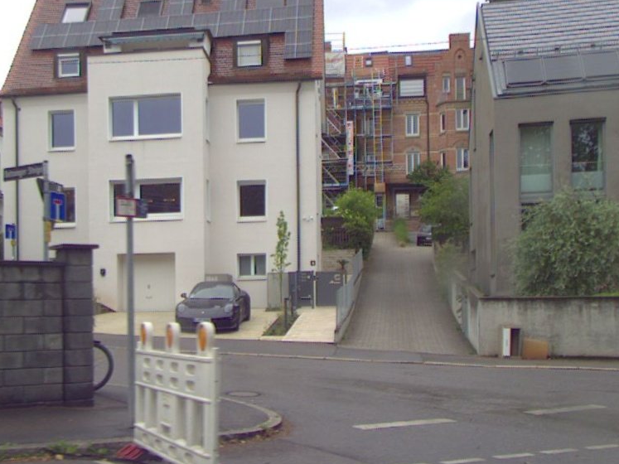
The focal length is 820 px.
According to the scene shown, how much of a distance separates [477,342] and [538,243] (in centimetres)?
494

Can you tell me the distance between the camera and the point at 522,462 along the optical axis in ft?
25.5

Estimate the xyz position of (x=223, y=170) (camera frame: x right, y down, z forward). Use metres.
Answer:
(-3.42, -2.30, 31.97)

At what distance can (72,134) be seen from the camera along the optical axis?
32.3m

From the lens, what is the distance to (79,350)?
32.4 ft

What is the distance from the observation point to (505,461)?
7749 millimetres

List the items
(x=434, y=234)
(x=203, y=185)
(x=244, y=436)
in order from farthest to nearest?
(x=434, y=234) → (x=203, y=185) → (x=244, y=436)

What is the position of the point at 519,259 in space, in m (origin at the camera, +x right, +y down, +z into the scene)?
(6.38, 0.88, 26.40)

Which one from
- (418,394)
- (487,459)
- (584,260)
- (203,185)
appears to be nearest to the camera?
(487,459)

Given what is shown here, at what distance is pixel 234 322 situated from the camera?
2388cm

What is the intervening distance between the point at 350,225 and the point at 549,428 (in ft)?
112

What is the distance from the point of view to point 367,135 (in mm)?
67770

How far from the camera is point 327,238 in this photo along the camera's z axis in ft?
145

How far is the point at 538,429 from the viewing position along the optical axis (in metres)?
9.71

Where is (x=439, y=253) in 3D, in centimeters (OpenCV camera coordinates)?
(564, 94, 3734)

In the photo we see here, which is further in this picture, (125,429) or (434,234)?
(434,234)

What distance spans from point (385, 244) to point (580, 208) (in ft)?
86.9

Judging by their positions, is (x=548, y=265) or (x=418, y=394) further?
(x=548, y=265)

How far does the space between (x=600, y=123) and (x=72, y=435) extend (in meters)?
25.1

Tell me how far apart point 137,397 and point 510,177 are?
77.1ft

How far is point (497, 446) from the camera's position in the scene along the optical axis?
28.1 feet

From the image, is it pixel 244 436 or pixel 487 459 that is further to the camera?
pixel 244 436

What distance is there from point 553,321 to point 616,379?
22.1 ft
